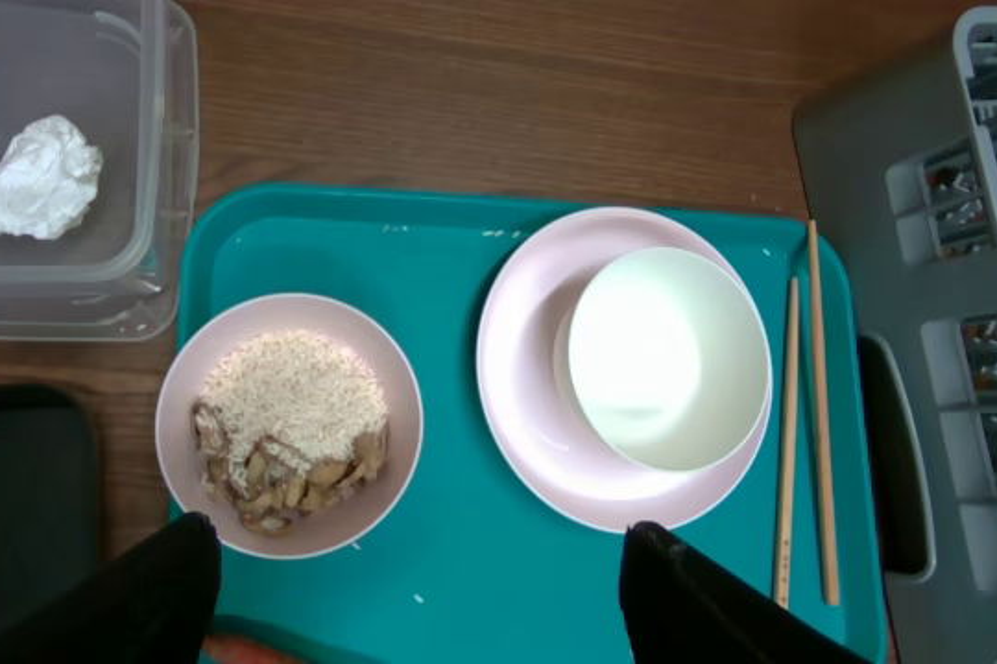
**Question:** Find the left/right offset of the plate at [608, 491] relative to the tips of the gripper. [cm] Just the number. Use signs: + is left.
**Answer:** -10.6

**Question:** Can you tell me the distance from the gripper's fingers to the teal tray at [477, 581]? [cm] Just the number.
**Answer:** 25.6

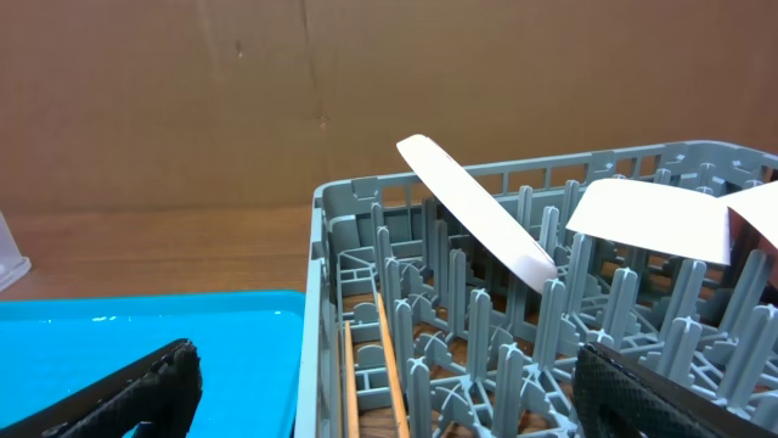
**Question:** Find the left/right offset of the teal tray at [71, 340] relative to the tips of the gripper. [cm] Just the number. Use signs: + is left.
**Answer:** +30.9

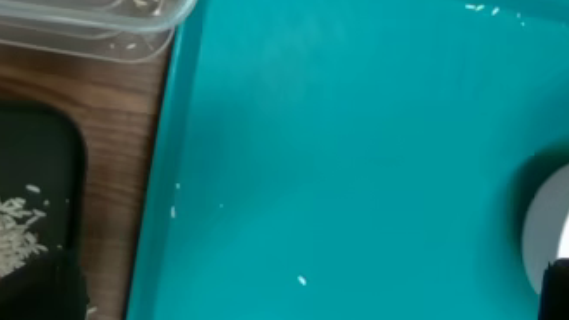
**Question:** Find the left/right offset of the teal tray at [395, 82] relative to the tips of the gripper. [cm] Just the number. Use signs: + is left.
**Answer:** -4.6

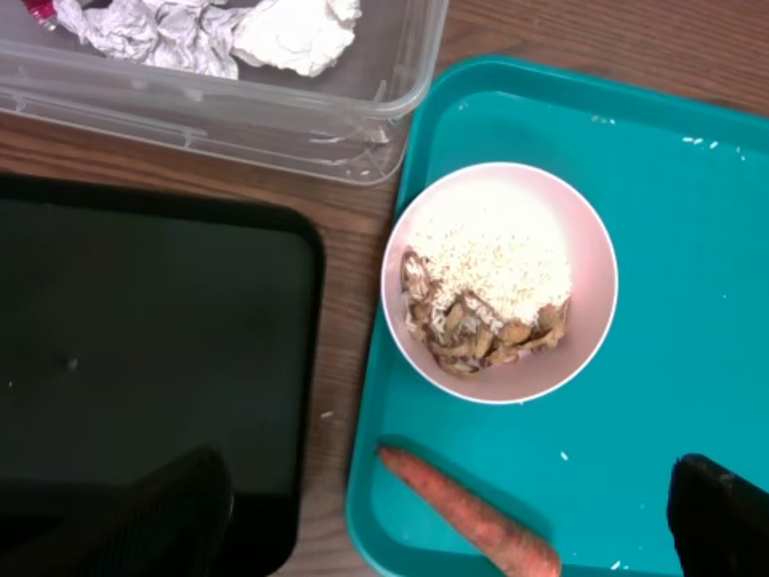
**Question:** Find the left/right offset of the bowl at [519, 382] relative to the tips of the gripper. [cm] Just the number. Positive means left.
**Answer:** -3.6

